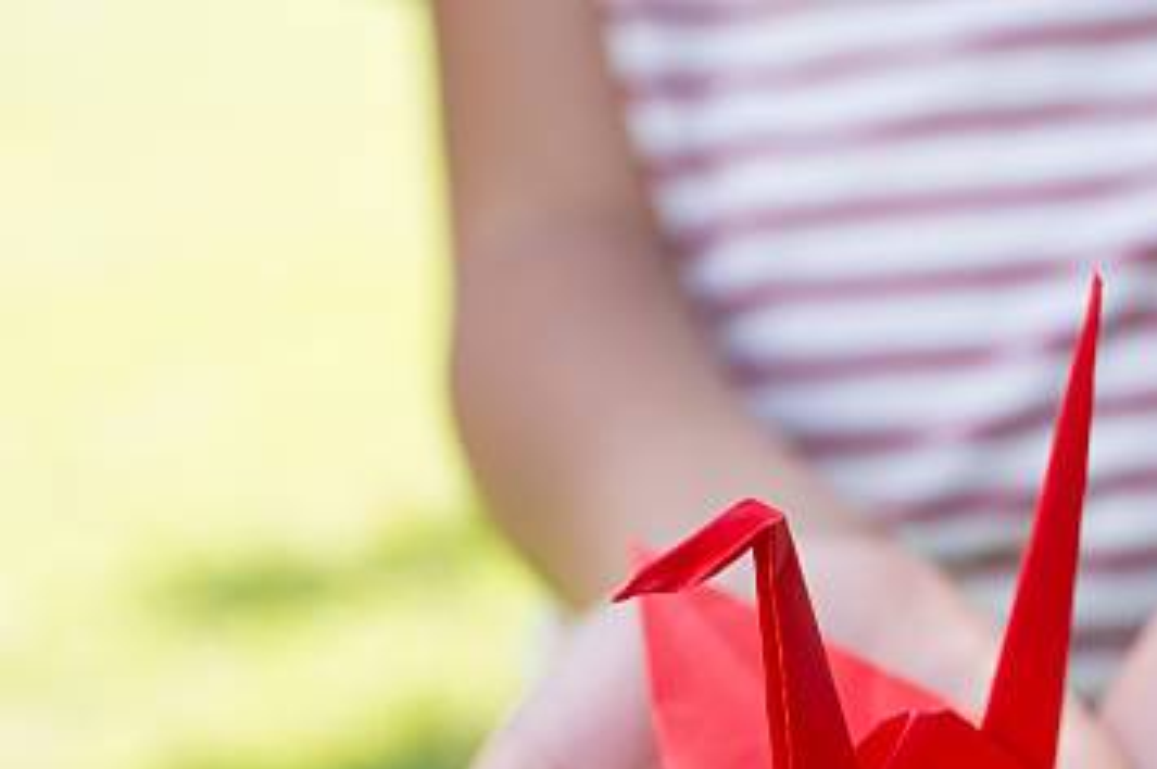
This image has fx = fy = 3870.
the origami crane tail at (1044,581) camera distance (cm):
50.8
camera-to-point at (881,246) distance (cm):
64.7
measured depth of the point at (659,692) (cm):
53.9
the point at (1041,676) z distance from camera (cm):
51.1
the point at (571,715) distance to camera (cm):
54.0
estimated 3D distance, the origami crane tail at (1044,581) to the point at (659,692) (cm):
6.3
